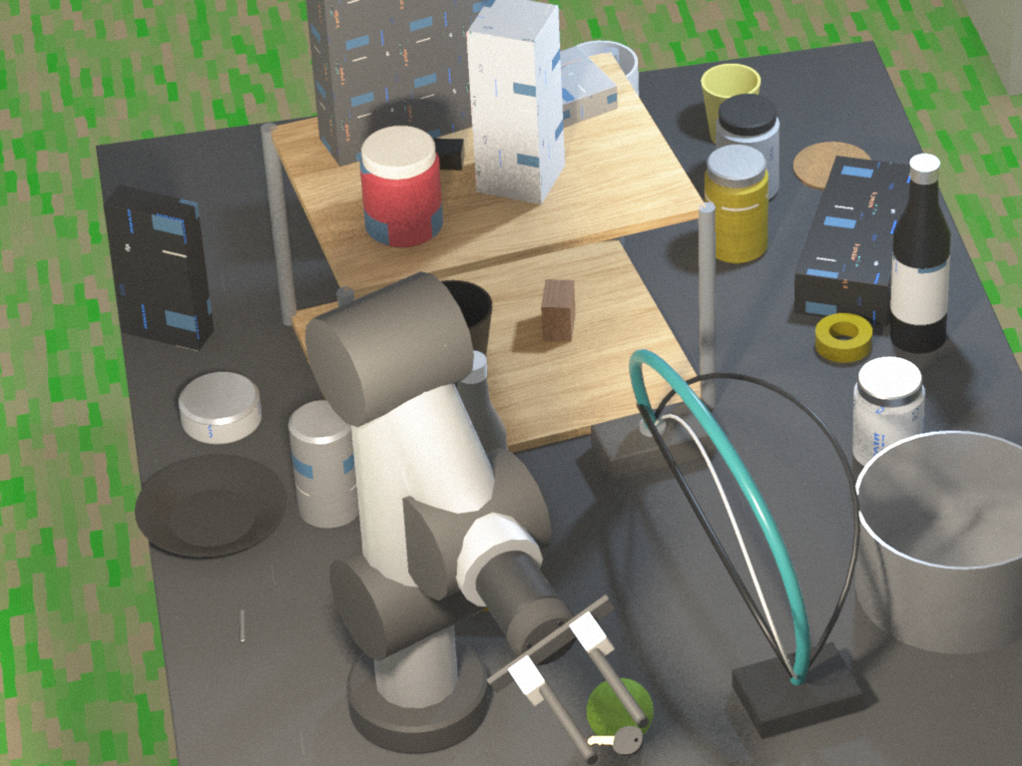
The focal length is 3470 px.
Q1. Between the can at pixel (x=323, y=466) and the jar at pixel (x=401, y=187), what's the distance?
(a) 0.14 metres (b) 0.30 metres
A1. b

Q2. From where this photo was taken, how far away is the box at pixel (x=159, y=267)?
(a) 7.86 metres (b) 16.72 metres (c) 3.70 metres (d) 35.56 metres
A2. c

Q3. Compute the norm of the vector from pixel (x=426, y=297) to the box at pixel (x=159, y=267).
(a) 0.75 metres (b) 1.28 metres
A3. a

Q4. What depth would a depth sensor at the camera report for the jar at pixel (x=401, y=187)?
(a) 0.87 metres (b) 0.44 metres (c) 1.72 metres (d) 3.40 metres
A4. d

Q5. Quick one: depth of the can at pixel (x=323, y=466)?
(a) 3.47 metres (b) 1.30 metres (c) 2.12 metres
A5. a

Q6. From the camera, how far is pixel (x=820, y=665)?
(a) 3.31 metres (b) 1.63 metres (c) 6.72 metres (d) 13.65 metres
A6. a

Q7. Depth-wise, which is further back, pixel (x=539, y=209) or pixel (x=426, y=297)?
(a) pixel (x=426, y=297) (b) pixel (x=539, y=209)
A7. b

